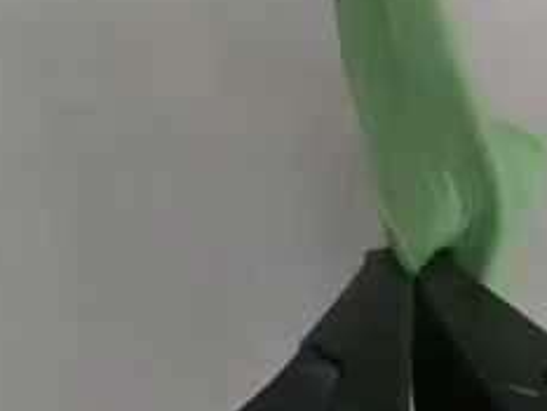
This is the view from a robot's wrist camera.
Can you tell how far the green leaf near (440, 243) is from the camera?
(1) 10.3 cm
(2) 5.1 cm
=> (1)
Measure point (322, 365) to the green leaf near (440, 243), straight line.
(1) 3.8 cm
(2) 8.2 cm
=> (1)
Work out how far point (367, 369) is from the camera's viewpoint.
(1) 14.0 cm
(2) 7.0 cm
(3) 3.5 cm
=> (2)
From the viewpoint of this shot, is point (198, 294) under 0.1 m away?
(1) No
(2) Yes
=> (1)
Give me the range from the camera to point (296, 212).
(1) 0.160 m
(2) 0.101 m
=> (1)
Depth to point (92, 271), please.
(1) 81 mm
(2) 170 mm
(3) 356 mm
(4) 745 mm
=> (2)
